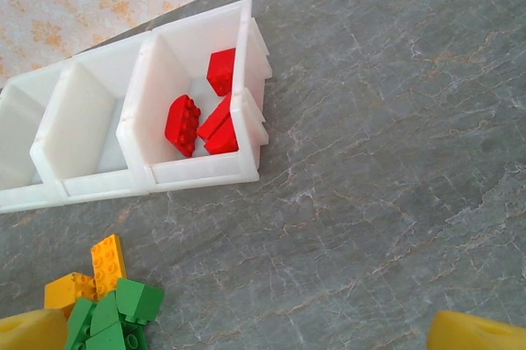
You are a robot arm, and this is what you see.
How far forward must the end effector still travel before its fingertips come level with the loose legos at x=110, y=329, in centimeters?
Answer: About 15.7cm
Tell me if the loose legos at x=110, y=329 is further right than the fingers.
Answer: Nope
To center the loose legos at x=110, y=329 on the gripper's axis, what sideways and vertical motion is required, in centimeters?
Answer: Left: 11.8cm, then down: 16.9cm
